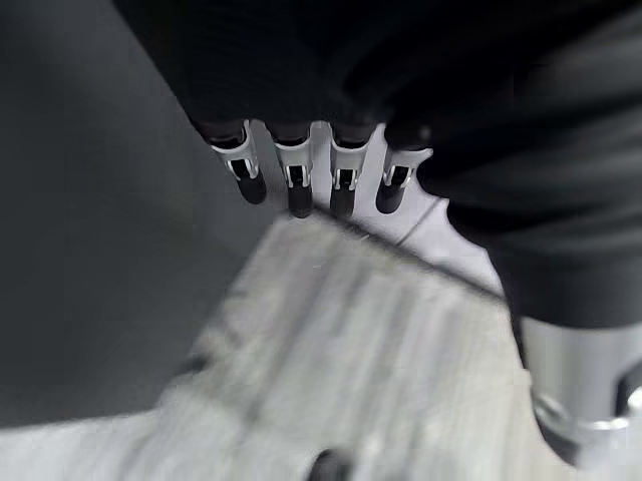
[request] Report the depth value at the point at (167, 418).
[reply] 522 mm
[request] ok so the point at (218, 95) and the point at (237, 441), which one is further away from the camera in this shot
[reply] the point at (237, 441)
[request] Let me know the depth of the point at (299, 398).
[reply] 569 mm
